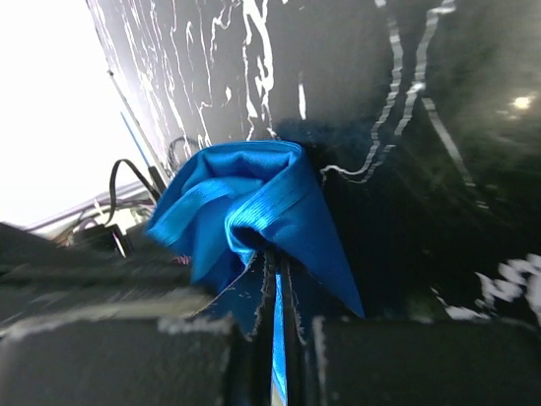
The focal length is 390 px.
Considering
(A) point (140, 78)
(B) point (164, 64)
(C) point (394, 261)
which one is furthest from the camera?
(A) point (140, 78)

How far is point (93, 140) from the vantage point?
2.376 ft

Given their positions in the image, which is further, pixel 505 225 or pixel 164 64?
pixel 164 64

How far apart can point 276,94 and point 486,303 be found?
8.1 centimetres

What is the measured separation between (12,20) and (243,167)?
54.7 cm

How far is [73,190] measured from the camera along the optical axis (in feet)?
2.597

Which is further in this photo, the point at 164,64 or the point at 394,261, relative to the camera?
the point at 164,64

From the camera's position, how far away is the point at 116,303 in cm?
12.5

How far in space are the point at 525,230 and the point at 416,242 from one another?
0.093 ft

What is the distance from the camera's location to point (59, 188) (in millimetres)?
768

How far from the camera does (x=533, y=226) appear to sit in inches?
2.32

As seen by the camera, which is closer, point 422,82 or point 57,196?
point 422,82

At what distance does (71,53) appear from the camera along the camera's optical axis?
1.901 ft

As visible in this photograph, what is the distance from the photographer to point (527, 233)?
60 mm

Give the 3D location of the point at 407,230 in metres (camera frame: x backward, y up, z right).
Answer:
(-0.088, -0.006, 0.032)

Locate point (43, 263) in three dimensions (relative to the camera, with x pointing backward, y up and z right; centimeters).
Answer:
(-12.8, -2.0, -7.4)

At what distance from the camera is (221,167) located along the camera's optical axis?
0.141 meters

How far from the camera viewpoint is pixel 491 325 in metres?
0.033

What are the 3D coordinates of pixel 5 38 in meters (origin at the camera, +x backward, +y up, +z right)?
(-0.522, 0.220, -0.356)

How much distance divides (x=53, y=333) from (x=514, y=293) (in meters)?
0.071

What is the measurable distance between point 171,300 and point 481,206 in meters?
0.098

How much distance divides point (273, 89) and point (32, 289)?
0.099 metres

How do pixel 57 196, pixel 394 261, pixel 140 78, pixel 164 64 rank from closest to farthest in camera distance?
pixel 394 261 < pixel 164 64 < pixel 140 78 < pixel 57 196
